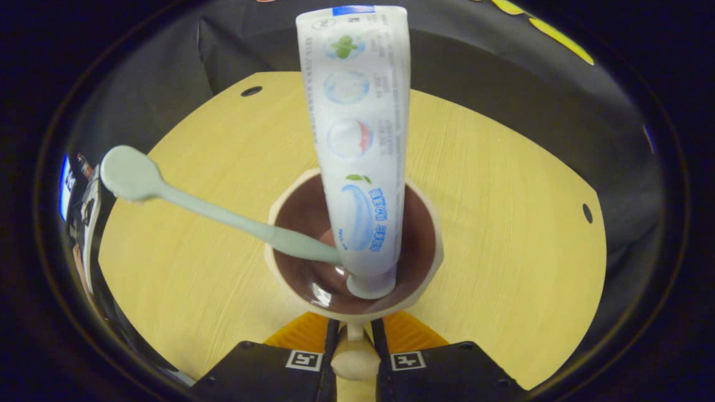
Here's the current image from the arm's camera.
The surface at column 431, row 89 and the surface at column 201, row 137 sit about 542 mm from each other.
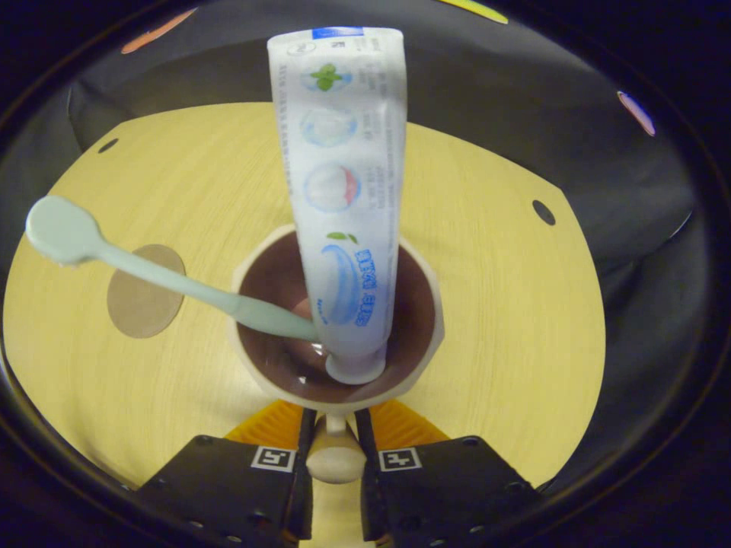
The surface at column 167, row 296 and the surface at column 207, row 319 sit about 50 mm from each other.
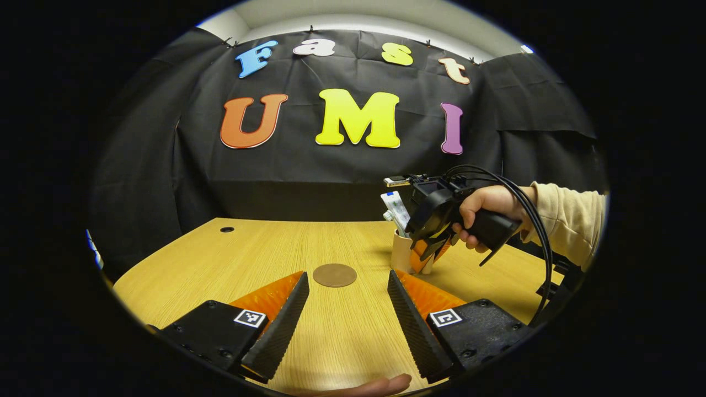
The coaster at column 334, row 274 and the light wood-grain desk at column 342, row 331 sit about 151 mm from each other.
